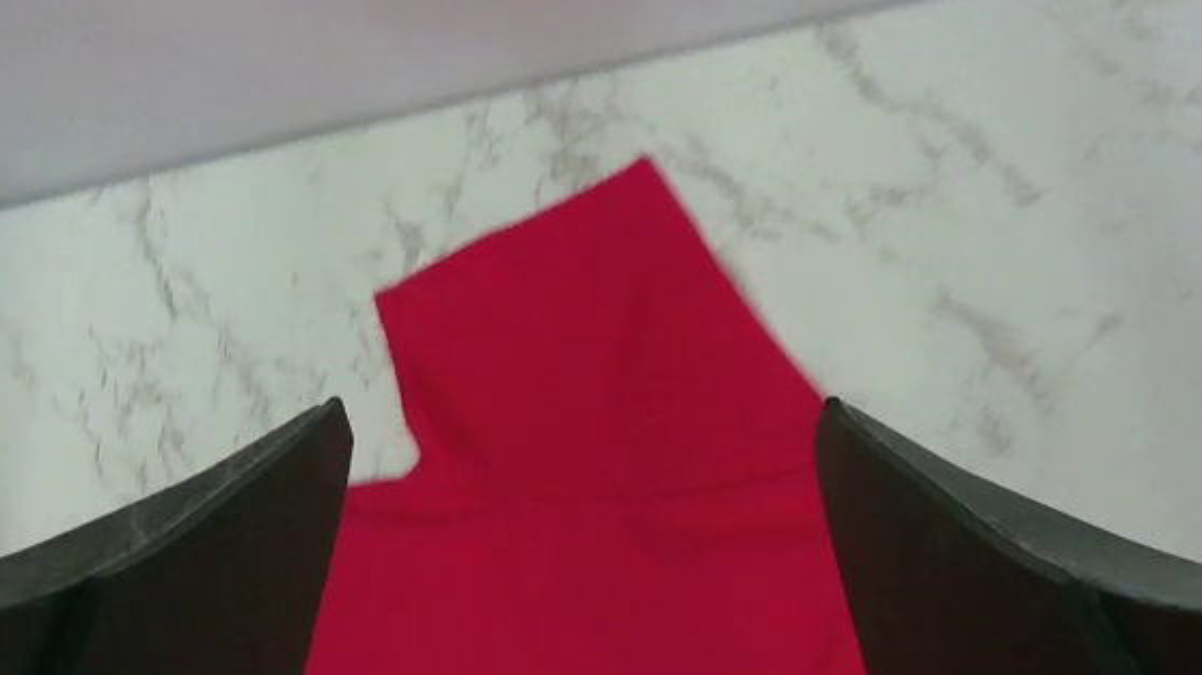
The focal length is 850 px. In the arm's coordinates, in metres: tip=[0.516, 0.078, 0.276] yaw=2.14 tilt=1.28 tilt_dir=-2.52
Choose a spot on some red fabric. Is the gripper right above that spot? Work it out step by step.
Red fabric: pixel (583, 620)
Going straight down, the gripper lands at: (693, 573)
Offset right in the picture ≈ -0.050 m
Offset up in the picture ≈ -0.019 m
Picture right, in the arm's axes = (cos(yaw), sin(yaw)) = (cos(2.14), sin(2.14)) = (-0.539, 0.842)
Picture up, in the arm's axes = (-sin(yaw), cos(yaw)) = (-0.842, -0.539)
Move = offset right × picture right + offset up × picture up = -0.050 × (-0.539, 0.842) + (-0.019) × (-0.842, -0.539) = (0.043, -0.032) m
Goal = tip + move = (0.516, 0.078) + (0.043, -0.032) = (0.559, 0.046) m
Distance to move = √(0.043² + (-0.032)²) = 0.054 m
Lined up (within 0.02 m)? 0.054 ≥ 0.02, so no
